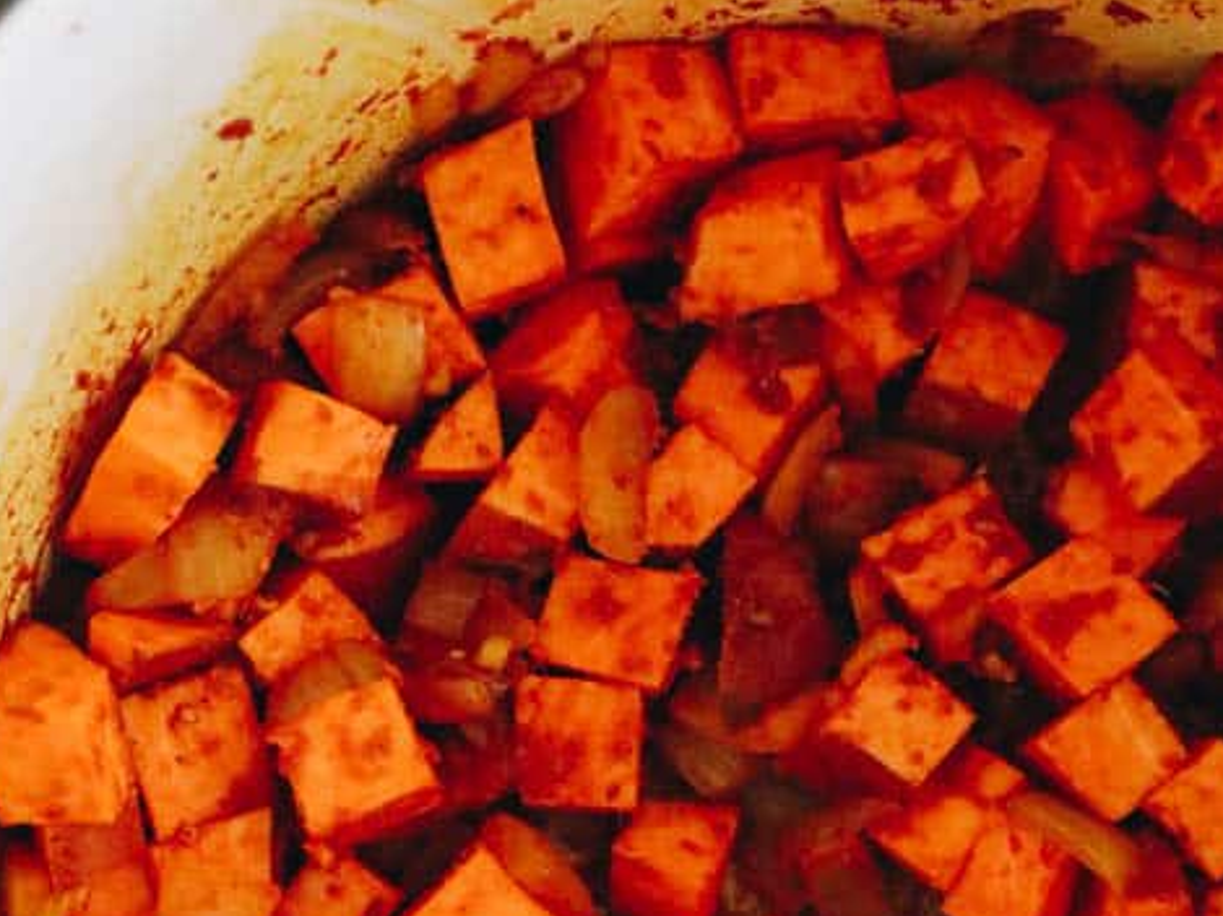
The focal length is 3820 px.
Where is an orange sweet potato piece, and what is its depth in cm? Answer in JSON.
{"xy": [641, 147], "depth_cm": 37.4}
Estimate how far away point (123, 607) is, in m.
0.373
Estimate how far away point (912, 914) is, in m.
0.398
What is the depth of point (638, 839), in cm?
38.6
